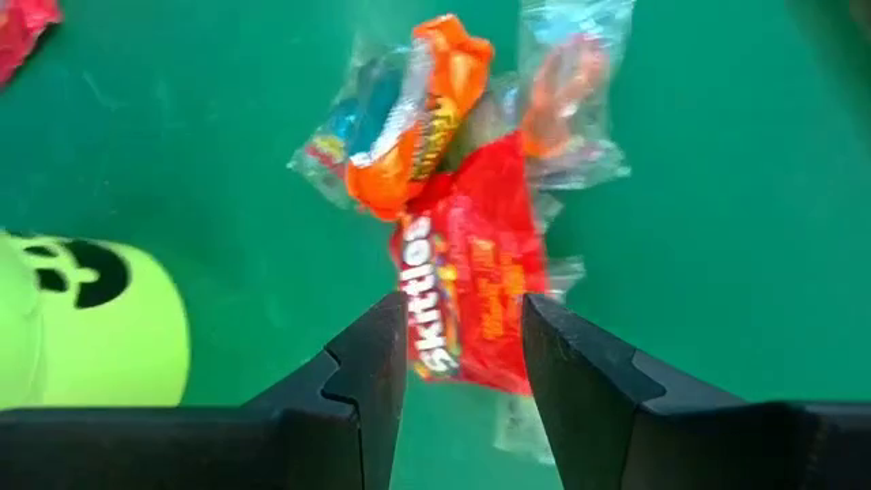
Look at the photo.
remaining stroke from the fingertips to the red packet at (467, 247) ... 1.9 in
